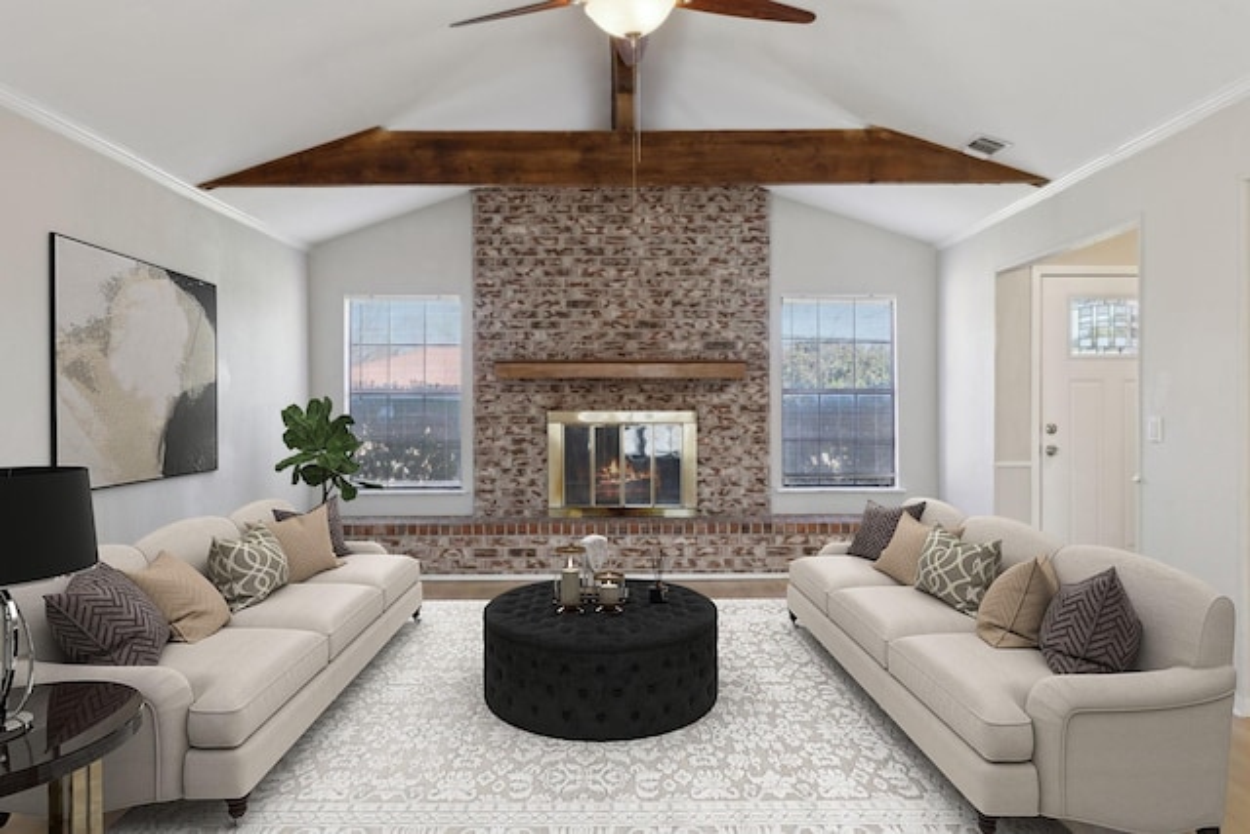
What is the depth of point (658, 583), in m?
4.070
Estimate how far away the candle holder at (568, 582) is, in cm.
388.7
